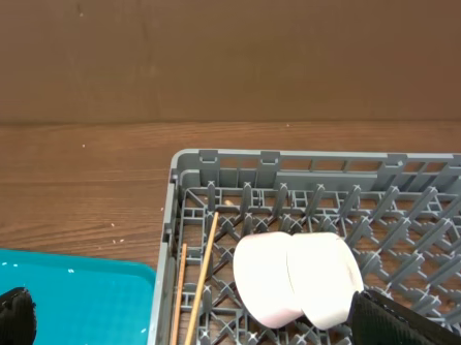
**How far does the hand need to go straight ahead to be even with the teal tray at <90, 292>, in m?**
0.311

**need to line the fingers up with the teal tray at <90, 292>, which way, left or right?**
left

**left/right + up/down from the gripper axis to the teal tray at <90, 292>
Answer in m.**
left: 0.153, down: 0.280

